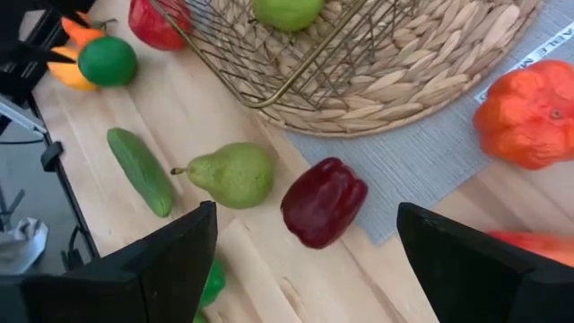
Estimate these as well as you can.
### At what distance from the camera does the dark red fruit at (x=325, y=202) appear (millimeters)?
258 millimeters.

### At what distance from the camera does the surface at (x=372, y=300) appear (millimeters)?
289 millimeters.

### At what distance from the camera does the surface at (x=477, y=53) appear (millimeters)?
261 millimeters.

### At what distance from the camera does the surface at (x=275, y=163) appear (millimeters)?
348 millimeters.

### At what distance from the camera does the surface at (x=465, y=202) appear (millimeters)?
265 millimeters.

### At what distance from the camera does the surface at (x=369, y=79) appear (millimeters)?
300 millimeters.

